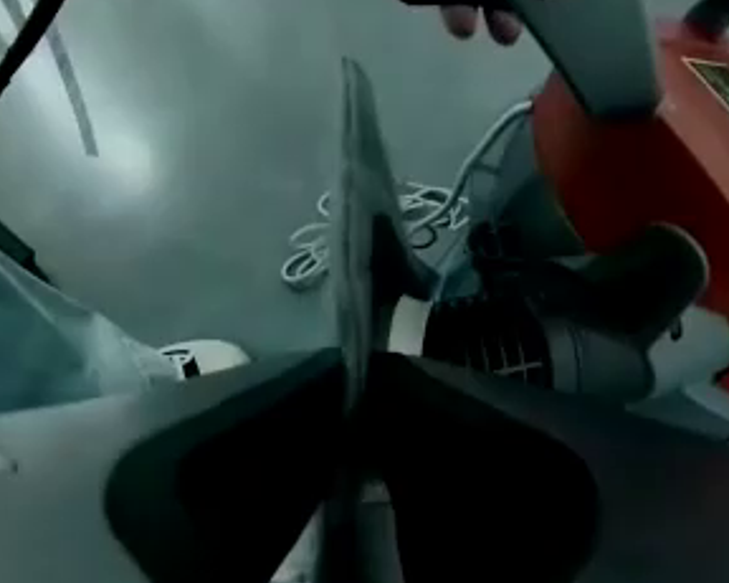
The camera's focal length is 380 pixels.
Query: What is the depth value of the point at (261, 117)? Report lengths in centimetres. Reply in plain English.
Result: The estimated depth of the point at (261, 117) from the camera is 74.3 centimetres.
Query: What is the depth value of the point at (244, 24)? Report lengths in centimetres. Reply in plain English.
Result: The estimated depth of the point at (244, 24) from the camera is 92.6 centimetres.
Query: What is the depth value of the point at (168, 79)? Report lengths in centimetres. Reply in plain English.
Result: The estimated depth of the point at (168, 79) from the camera is 82.1 centimetres.
Query: What is the depth value of the point at (99, 120)? Report lengths in centimetres. Reply in plain English.
Result: The estimated depth of the point at (99, 120) from the camera is 77.4 centimetres.
Query: What is the depth value of the point at (72, 221)? Report lengths in centimetres. Reply in plain English.
Result: The estimated depth of the point at (72, 221) from the camera is 65.1 centimetres.
Query: What is the depth value of the point at (67, 239)? Report lengths in centimetres. Reply in plain English.
Result: The estimated depth of the point at (67, 239) from the camera is 63.6 centimetres.
Query: Could you tell me how far apart the point at (188, 216) and the point at (99, 120) really are? Report lengths in centimetres. Reply in plain English.
Result: The real-world distance between the point at (188, 216) and the point at (99, 120) is approximately 45.1 centimetres.
Query: Let me know the depth of the point at (188, 216). Report lengths in centimetres. Reply in plain English.
Result: From the viewpoint of this photo, the point at (188, 216) is 64.9 centimetres away.
